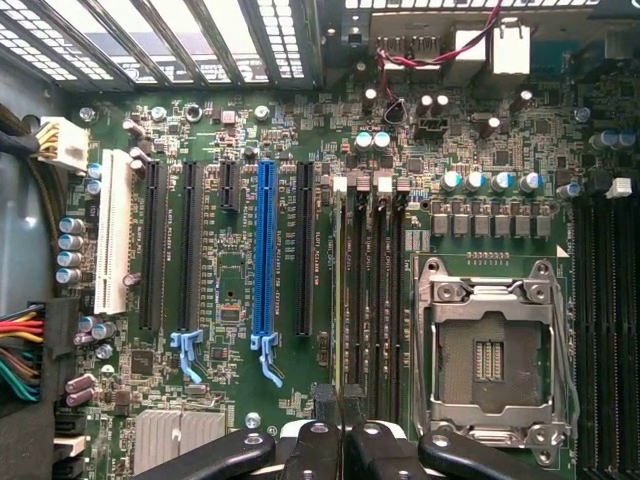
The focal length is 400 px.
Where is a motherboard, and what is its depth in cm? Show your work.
Position in the image: (274, 245)
Endpoints: (58, 279), (573, 277)
Apparent size = sqrt((573 - 58)^2 + (279 - 277)^2) = 515 px
Real size ≈ 27.0 cm
Depth = focal length * real size / apparent size = 400 * 27.0 / 515 = 21.0 cm
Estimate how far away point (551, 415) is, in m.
0.194
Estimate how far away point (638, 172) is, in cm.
20.2
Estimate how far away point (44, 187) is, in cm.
20.9
